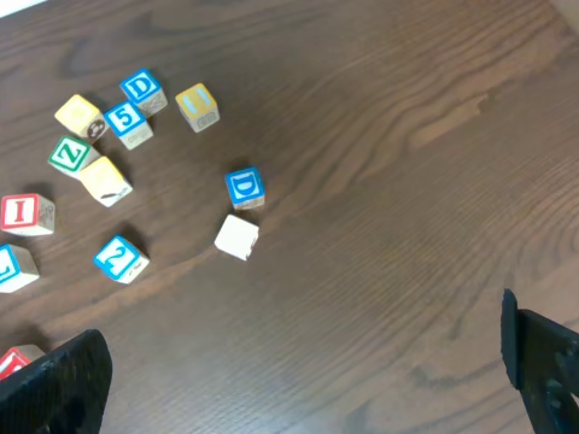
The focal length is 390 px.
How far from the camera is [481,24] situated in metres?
0.47

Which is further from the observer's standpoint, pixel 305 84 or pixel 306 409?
pixel 305 84

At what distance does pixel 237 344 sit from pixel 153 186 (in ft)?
0.58

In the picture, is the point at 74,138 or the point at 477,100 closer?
the point at 74,138

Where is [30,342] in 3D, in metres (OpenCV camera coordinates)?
(-0.234, 0.114, 0.357)

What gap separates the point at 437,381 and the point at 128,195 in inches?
13.76

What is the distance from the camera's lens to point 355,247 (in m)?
0.39

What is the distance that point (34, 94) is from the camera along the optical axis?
1.386ft

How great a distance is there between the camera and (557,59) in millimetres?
466

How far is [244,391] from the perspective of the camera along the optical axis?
1.161ft

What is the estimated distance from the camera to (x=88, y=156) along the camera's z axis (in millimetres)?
372

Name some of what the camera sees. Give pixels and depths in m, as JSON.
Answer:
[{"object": "plain-faced cube", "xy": [238, 235], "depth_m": 0.358}]

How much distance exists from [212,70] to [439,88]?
0.26 m

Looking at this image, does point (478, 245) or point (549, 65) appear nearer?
point (478, 245)

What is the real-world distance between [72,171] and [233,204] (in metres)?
0.15

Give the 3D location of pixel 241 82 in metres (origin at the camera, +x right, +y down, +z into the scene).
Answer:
(-0.053, -0.150, 0.438)

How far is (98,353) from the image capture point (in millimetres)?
91

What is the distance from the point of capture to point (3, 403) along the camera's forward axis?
64mm
